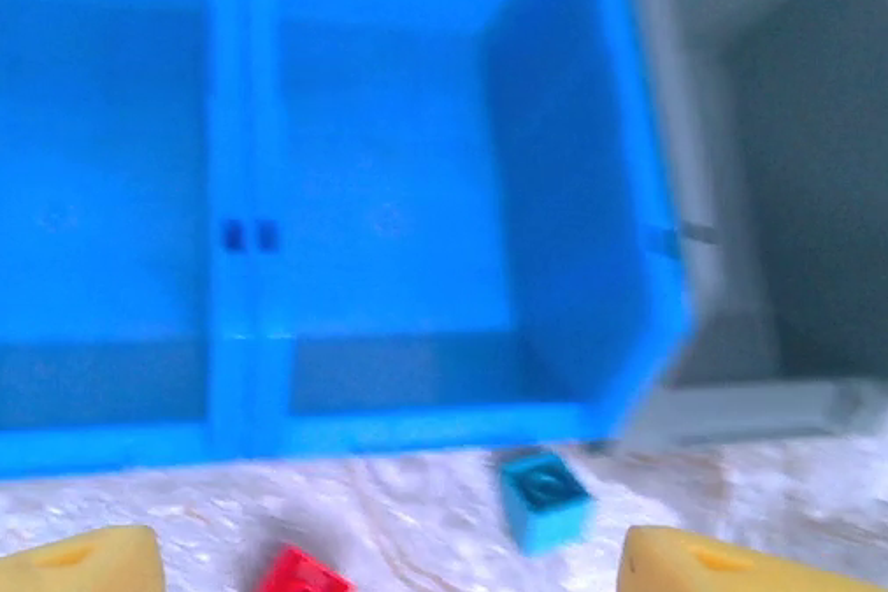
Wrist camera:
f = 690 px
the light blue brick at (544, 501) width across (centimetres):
3.7
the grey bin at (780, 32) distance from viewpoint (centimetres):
37.8
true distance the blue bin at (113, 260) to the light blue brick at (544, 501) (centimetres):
22.1
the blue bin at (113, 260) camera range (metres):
0.305
